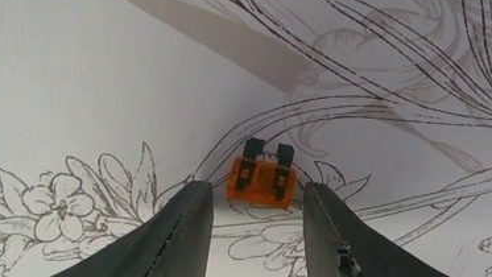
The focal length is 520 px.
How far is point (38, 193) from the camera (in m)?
0.152
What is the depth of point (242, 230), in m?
0.156
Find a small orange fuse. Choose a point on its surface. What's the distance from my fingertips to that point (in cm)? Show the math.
Where the fingertips would meet: at (245, 195), depth ≈ 14.9 cm
Small orange fuse: at (265, 182), depth ≈ 14.8 cm
Ahead = object depth - fingertip depth = 14.8 - 14.9 = -0.1 cm
Right of the fingertips ≈ 0.6 cm
Down from the fingertips ≈ -0.4 cm
Distance = sqrt(ahead^2 + right^2 + down^2) = sqrt((-0.1)^2 + 0.6^2 + (-0.4)^2) = 0.7 cm
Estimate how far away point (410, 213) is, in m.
0.156
